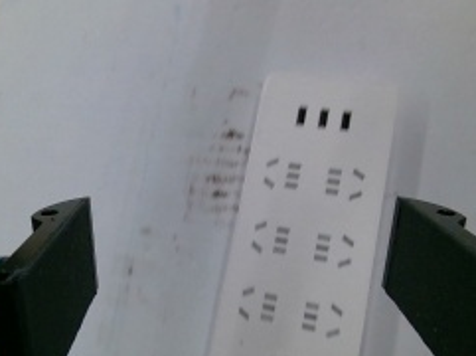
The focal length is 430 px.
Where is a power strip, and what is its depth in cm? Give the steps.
Pixel: (301, 264)
Endpoints: (233, 235), (373, 259)
Span in pixels = sqrt((373 - 233)^2 + (259 - 235)^2) = 142 px
Physical span ≈ 8.5 cm
Depth = focal length * physical span / span in pixels = 430 * 8.5 / 142 = 25.7 cm
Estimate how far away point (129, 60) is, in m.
0.36
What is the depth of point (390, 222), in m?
0.28
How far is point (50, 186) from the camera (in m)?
0.35
